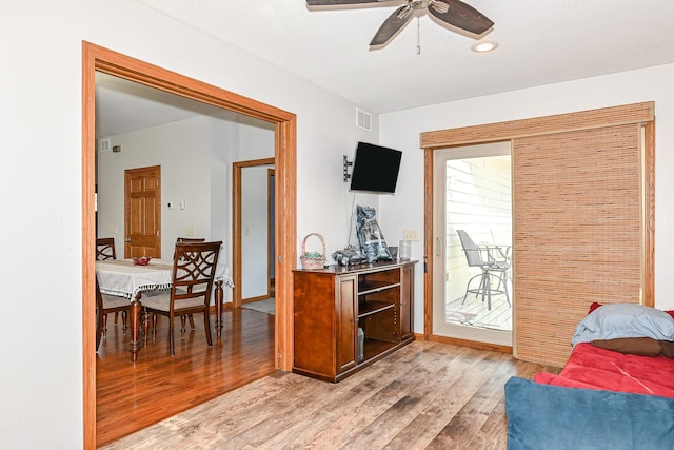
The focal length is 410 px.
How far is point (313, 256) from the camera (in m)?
3.49
